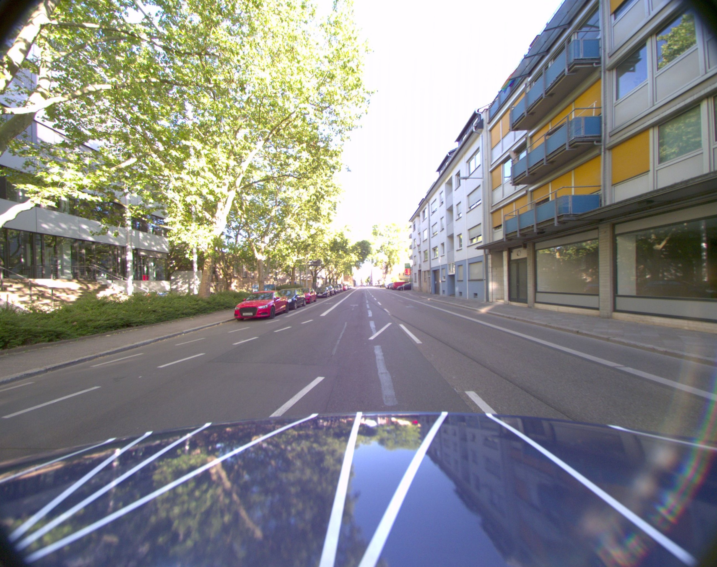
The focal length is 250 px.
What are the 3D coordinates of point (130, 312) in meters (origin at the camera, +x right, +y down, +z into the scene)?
(-9.27, 1.07, 10.16)

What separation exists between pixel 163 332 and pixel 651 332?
16.4 metres

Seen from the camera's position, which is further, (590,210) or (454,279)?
(454,279)

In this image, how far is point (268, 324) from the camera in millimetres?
11655

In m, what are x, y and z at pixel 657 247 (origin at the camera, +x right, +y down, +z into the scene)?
(14.95, -1.94, 12.66)

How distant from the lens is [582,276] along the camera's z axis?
41.9 ft

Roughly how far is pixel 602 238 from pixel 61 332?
18121 millimetres

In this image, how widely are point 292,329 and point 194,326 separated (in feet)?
16.3

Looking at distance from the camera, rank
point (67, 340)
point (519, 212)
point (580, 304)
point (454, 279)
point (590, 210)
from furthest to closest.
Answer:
point (454, 279), point (519, 212), point (580, 304), point (590, 210), point (67, 340)

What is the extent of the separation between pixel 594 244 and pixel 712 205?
3582 millimetres

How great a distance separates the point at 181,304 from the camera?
12896 millimetres

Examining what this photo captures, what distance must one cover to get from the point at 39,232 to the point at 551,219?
97.0 feet

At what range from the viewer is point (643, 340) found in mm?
6465

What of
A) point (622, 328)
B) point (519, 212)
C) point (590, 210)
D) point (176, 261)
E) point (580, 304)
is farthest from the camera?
point (176, 261)

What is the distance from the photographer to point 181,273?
3689cm

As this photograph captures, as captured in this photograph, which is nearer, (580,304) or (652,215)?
(652,215)

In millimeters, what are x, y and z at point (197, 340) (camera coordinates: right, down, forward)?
(-5538, 1853, 8588)

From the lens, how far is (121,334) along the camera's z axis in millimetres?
8959

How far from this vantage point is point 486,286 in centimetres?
1726

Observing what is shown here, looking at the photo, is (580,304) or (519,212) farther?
(519,212)

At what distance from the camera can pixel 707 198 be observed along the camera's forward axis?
20.7 feet

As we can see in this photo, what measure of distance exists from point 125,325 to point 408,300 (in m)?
19.8

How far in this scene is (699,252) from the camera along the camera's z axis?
499 inches
